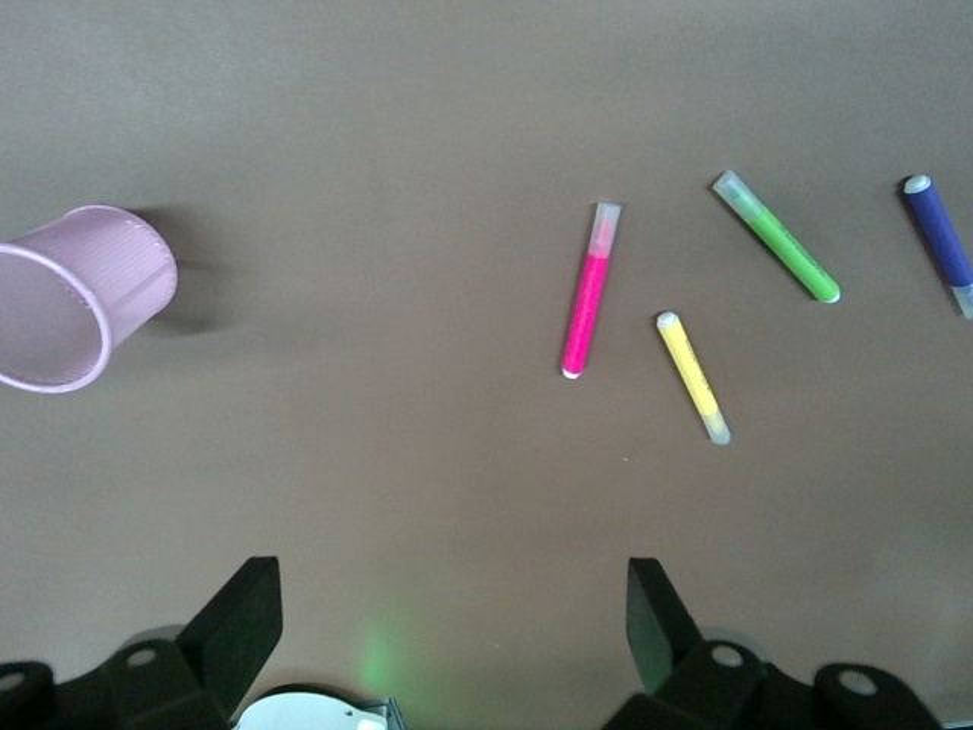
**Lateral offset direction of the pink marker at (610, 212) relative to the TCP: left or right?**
right

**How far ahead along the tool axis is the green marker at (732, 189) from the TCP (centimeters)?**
24.2

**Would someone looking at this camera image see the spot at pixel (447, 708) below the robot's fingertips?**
yes

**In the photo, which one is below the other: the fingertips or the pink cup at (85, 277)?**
the fingertips

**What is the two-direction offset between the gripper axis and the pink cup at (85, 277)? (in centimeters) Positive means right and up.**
[-21.1, 9.9]

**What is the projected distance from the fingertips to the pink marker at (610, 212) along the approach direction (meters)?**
0.246

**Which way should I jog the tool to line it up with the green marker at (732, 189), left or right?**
right

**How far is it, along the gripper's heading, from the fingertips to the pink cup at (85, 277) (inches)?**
6.4

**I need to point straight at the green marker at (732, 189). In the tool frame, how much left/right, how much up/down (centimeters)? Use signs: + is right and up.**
[17.1, 16.3]

